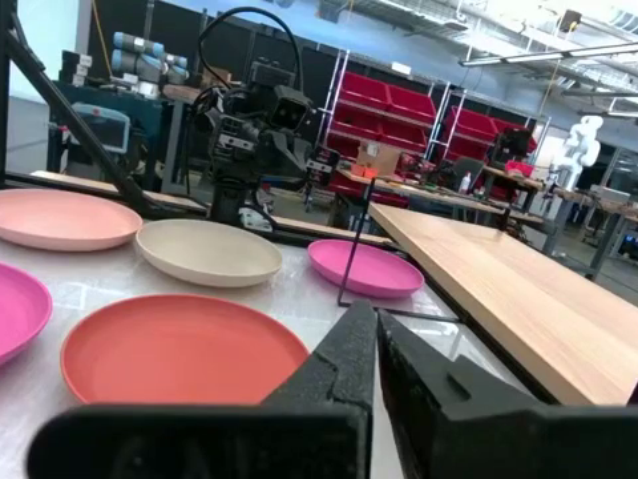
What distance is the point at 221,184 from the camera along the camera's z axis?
28.06 inches

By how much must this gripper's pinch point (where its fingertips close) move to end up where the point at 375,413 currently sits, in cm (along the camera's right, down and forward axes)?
(3.7, 13.3, 26.6)

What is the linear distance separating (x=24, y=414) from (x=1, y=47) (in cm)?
53.4

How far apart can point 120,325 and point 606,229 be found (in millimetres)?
3955

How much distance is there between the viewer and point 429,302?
0.65 meters

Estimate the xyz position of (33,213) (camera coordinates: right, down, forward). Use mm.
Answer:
(-379, -34, 573)

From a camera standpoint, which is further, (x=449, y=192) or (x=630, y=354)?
(x=449, y=192)

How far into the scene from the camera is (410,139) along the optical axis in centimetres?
402.5

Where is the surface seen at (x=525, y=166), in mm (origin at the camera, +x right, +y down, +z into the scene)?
(1874, -657, 3859)

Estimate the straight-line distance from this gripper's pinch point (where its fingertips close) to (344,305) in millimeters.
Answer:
466

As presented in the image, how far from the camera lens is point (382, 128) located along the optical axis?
13.006 feet

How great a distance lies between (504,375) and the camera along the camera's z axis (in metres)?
0.50

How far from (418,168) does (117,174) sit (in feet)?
9.91

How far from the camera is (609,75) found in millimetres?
4603

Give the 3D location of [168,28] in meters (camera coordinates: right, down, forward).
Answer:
(-1.242, -1.735, 3.551)

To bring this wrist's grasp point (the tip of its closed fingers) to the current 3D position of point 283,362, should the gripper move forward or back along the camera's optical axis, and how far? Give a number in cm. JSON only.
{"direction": "forward", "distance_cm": 28.3}

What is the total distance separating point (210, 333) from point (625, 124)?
5.77 metres

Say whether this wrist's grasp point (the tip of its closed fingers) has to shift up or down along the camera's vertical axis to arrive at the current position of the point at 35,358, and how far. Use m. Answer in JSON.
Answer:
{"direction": "down", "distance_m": 0.073}

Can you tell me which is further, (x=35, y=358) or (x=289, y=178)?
(x=289, y=178)

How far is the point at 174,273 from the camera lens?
1.636 ft

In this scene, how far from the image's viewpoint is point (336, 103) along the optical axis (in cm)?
385.0

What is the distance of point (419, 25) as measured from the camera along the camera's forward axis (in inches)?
182.64

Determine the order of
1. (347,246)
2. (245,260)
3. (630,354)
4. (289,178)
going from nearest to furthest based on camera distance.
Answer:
(630,354) < (289,178) < (245,260) < (347,246)

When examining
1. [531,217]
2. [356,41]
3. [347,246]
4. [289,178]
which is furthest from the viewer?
[356,41]

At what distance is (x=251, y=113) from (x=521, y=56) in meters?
4.84

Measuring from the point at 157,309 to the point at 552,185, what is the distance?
3.42 metres

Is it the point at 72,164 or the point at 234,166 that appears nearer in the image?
the point at 234,166
